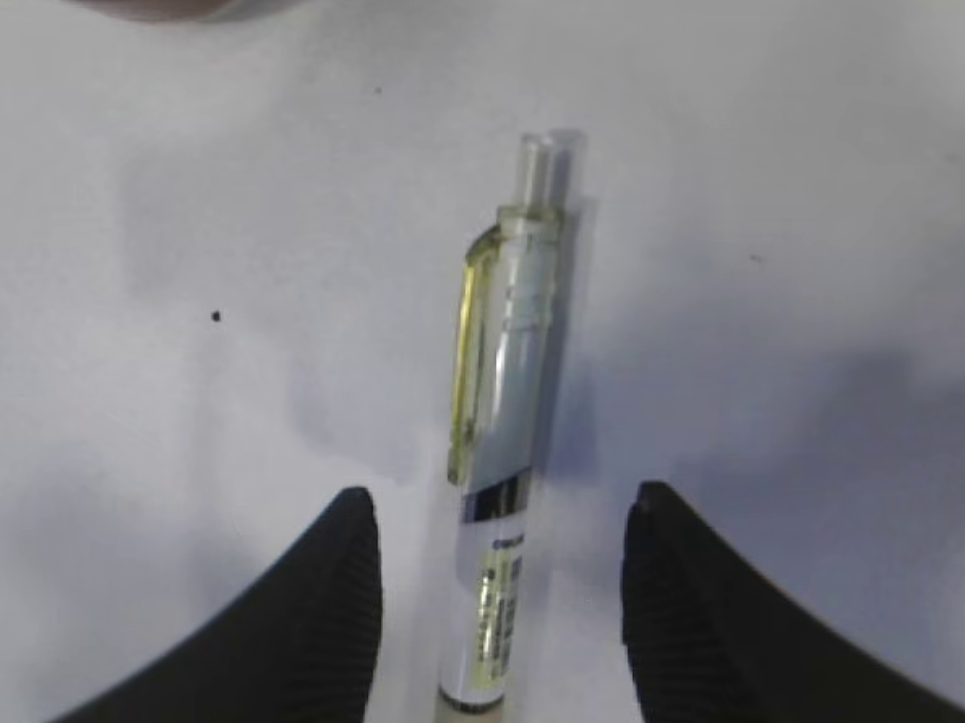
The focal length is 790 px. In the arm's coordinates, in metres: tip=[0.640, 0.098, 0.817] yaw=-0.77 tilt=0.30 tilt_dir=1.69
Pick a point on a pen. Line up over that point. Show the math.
Pen: pixel (513, 261)
Spot straight below the gripper: (508, 482)
Gap right in the image: about -0.001 m
Gap up in the image: about 0.035 m
Image right, in the arm's axes = (cos(yaw), sin(yaw)) = (cos(-0.77), sin(-0.77)) = (0.718, -0.696)
Image up, in the arm's axes = (-sin(yaw), cos(yaw)) = (0.696, 0.718)
Move = gap right * image right + gap up * image up = -0.001 * (0.718, -0.696) + 0.035 * (0.696, 0.718) = (0.024, 0.026) m
Target = tip + move = (0.640, 0.098) + (0.024, 0.026) = (0.664, 0.124) m
Distance to move = sqrt(0.024^2 + 0.026^2) = 0.035 m
Lined up before the move (within 0.02 m)? 0.035 >= 0.02, so no
